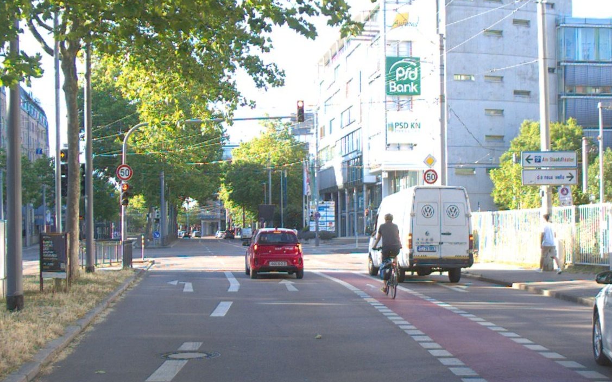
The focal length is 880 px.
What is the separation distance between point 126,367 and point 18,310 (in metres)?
5.34

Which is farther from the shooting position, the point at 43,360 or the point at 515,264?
the point at 515,264

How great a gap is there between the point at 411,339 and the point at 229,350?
2.53m

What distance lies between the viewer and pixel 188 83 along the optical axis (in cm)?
2464

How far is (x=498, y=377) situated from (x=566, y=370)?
0.90 meters

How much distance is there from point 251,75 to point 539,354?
12.8 meters

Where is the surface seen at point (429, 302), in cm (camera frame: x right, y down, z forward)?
(251, 216, 1772)

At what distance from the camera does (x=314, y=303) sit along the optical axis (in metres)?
17.3

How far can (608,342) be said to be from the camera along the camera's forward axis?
31.3 feet

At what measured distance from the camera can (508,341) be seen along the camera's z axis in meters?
11.7

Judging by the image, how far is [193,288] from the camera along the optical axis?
70.9ft

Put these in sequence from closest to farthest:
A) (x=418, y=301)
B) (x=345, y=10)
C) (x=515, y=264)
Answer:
1. (x=345, y=10)
2. (x=418, y=301)
3. (x=515, y=264)

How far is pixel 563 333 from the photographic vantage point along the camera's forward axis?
1263cm

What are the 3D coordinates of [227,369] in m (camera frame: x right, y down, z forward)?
(-0.84, 1.81, 9.32)

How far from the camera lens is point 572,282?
72.6 ft

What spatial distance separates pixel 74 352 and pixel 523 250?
80.8 feet

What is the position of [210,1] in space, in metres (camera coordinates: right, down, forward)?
(-1.14, -2.16, 10.59)

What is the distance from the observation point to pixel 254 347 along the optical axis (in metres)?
11.0

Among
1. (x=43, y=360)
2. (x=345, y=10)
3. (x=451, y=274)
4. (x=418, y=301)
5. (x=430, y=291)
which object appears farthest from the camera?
(x=451, y=274)

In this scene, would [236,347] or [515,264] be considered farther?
[515,264]

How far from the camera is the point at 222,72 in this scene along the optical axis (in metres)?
23.6

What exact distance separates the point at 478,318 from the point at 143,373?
7.28m

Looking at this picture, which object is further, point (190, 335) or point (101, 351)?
point (190, 335)
